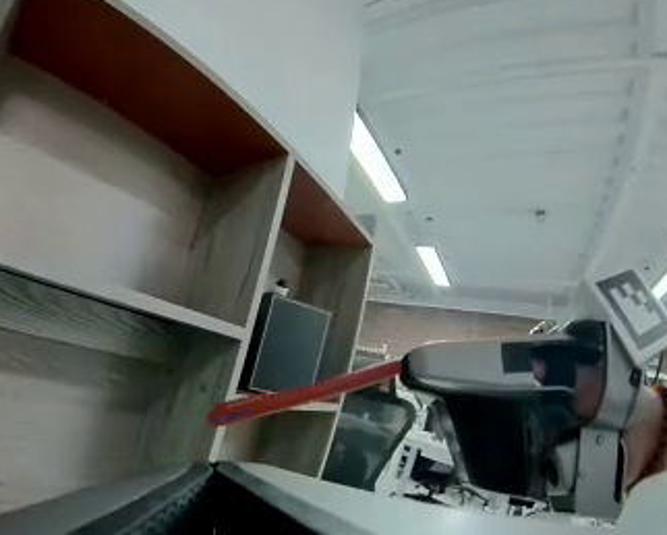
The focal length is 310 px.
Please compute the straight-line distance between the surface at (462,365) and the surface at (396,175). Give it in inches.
92.2in
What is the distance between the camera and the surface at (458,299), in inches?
215.8in
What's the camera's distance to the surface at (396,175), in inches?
94.1in
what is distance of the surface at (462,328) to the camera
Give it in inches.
211.7in
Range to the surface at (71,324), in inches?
8.9in
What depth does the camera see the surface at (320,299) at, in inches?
22.3in
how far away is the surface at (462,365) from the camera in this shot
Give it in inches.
7.7in
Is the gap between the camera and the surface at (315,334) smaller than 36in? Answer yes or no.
Yes
